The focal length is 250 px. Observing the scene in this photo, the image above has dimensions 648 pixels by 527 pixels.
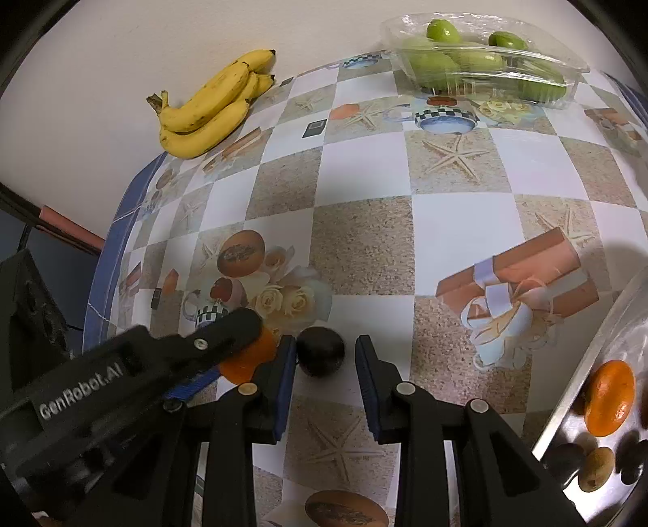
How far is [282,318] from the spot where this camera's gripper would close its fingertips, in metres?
0.039

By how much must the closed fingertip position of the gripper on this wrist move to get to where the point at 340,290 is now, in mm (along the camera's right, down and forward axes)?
(9, -30, 14)

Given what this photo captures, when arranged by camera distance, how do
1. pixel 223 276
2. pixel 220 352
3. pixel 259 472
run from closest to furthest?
pixel 220 352
pixel 259 472
pixel 223 276

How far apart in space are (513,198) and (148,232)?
1.371ft

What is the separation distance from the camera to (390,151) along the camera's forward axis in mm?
155

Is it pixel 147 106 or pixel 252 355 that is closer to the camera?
pixel 252 355

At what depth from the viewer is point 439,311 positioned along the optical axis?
0.116 m

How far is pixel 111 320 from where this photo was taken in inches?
11.80

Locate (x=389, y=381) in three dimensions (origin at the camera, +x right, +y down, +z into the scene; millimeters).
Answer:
(24, 36, 80)

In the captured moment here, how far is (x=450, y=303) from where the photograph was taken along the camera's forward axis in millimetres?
114

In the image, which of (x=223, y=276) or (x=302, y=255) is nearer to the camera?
(x=302, y=255)

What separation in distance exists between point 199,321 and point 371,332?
0.143 meters

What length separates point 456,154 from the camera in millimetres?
133

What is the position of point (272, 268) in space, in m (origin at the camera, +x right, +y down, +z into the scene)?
(-0.035, -0.008, 0.170)

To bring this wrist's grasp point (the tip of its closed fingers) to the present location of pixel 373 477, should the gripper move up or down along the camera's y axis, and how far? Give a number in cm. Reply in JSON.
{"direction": "down", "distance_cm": 7.1}

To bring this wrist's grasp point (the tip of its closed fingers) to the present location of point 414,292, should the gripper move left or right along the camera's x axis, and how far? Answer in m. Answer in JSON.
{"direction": "right", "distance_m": 0.047}

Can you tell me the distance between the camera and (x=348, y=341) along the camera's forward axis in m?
0.132

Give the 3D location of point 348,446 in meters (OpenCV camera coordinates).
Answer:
(0.014, 0.092, 0.114)

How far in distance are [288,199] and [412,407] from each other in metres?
0.163

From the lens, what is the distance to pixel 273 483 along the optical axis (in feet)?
0.397

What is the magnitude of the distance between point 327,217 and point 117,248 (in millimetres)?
468

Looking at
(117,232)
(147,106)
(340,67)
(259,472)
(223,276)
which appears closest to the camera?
(259,472)

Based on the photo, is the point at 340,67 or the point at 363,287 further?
the point at 340,67

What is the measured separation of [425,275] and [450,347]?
40 millimetres

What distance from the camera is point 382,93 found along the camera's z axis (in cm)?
18.2

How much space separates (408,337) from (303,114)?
23.4 centimetres

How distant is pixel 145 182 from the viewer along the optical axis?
1.354 feet
